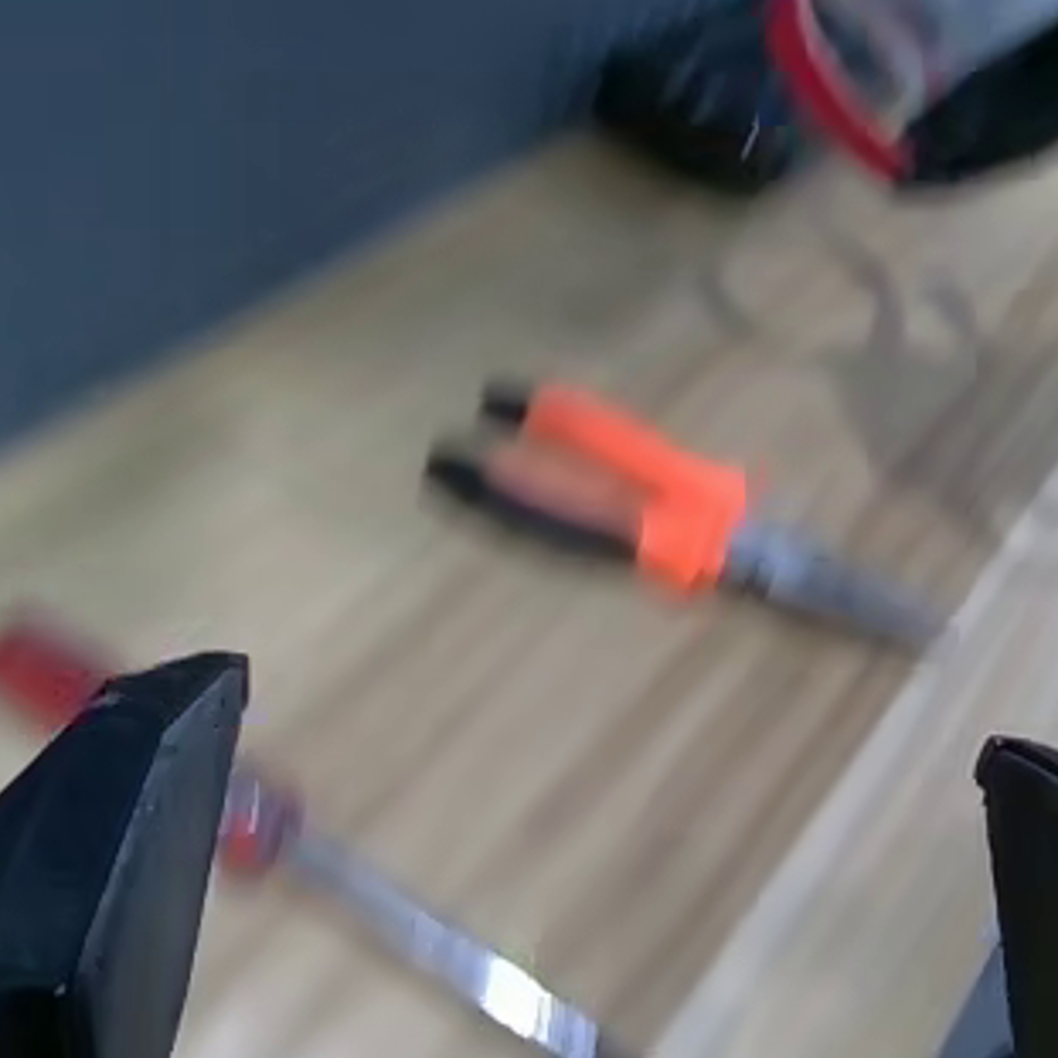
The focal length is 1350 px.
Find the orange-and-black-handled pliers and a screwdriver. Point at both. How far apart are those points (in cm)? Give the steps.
Orange-and-black-handled pliers: at (566, 467), depth ≈ 41.1 cm
Screwdriver: at (39, 671), depth ≈ 32.0 cm
Difference in the image plane ≈ 14.3 cm
Depth difference = 41.1 - 32.0 = 9.1 cm
Total distance = sqrt(difference in the image plane^2 + depth difference^2) = sqrt(14.3^2 + 9.1^2) = 16.9 cm
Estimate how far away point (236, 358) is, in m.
0.43
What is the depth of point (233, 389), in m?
0.42
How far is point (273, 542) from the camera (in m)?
0.38
